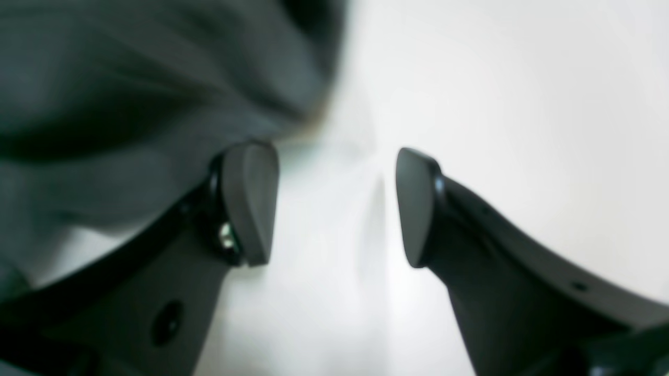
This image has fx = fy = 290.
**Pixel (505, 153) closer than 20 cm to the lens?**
Yep.

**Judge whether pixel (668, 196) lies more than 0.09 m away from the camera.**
Yep.

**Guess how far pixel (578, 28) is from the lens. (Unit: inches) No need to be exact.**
About 5 in.

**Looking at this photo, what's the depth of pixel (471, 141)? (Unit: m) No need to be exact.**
About 0.13 m.

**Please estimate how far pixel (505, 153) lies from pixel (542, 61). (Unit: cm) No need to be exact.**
About 4 cm.

